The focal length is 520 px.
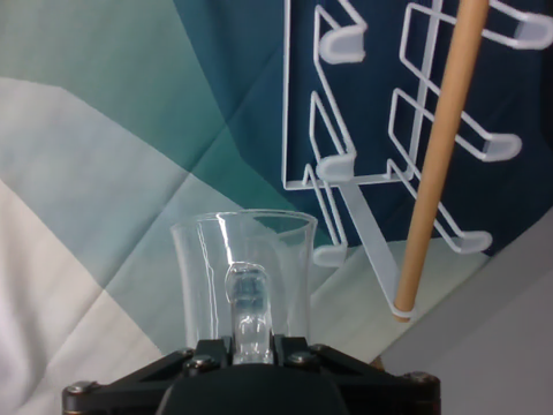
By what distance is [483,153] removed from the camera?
351 mm

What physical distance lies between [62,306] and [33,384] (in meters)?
0.136

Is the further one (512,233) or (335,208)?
(512,233)

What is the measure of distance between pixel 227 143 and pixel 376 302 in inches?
11.69

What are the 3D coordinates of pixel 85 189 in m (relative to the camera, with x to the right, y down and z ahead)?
(-0.186, -0.017, 0.502)

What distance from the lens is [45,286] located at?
564 mm

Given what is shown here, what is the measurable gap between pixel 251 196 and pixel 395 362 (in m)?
0.360

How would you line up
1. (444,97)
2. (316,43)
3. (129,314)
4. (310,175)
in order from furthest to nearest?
(129,314), (310,175), (316,43), (444,97)

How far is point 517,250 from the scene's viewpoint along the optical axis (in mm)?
646

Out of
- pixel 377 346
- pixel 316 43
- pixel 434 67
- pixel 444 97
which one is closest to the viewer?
pixel 444 97

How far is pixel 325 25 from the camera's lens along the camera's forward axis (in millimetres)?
444

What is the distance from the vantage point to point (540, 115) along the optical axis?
0.529 m

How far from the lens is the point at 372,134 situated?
513mm

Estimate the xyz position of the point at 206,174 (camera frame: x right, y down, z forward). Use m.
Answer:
(-0.069, -0.033, 0.512)

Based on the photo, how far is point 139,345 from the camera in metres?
0.639

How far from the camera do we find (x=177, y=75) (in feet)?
1.479

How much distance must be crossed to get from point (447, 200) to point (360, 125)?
14.6cm

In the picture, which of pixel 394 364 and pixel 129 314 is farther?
pixel 394 364

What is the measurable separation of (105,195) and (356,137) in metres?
0.254

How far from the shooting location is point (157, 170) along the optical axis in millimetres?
501

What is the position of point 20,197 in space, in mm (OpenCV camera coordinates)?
(-247, -9, 496)

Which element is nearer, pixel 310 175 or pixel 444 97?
pixel 444 97

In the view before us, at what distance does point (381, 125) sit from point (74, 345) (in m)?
0.437
